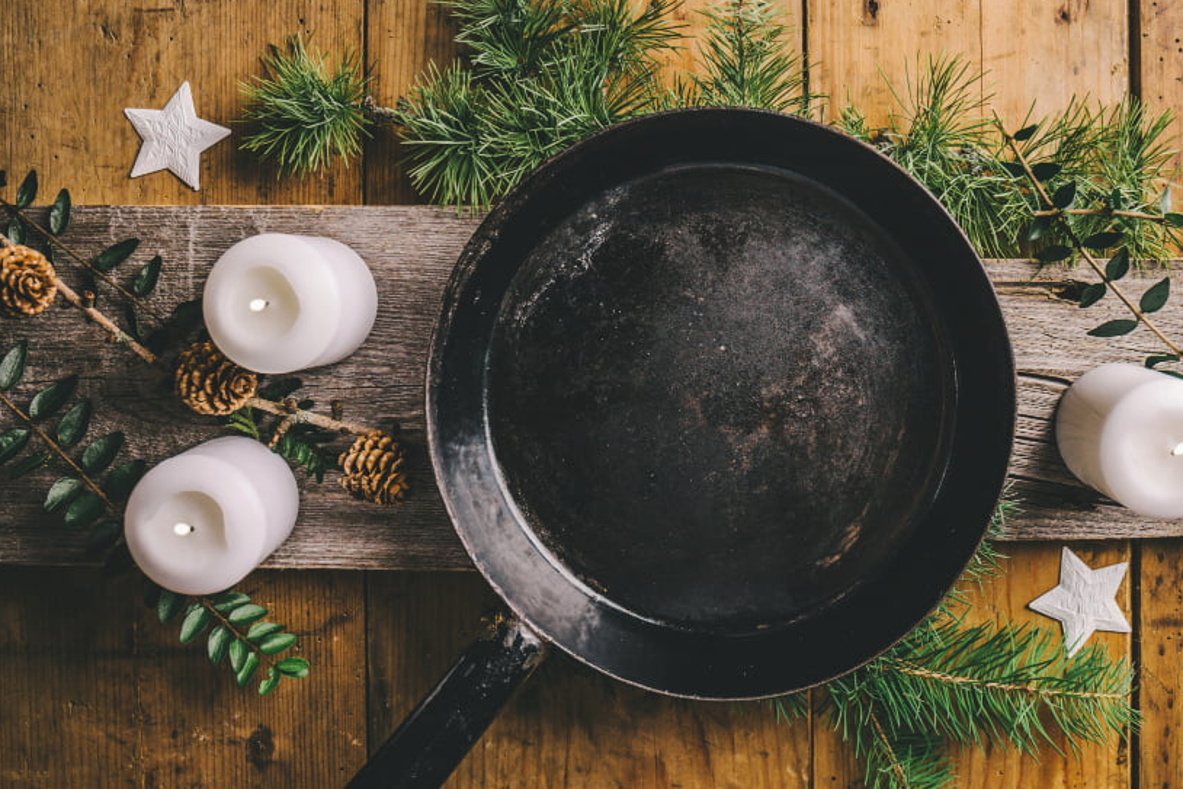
> Teleop here, how wide is the white star ornament at (175, 138) so I can set the jaws?
1. 4.6 cm
2. 9.2 cm
1
> Width of the evergreen sprig at (305, 109) please.
1. 3.0 cm
2. 6.3 cm
2
> Which would the camera see as farther away: the white pillar candle at (1145, 439) or the white star ornament at (175, 138)?
1. the white pillar candle
2. the white star ornament
2
